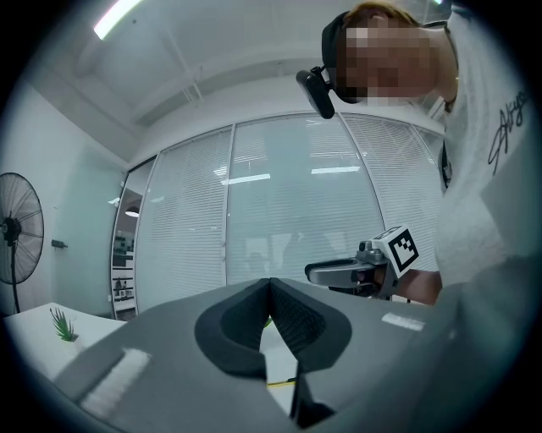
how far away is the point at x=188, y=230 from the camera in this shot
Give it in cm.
88.7 cm

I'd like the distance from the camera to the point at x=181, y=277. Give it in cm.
78.2 cm

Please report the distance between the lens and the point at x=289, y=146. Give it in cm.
97.1 cm

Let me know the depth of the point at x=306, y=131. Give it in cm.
100.3 cm

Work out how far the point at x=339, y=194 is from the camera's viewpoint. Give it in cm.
80.3 cm

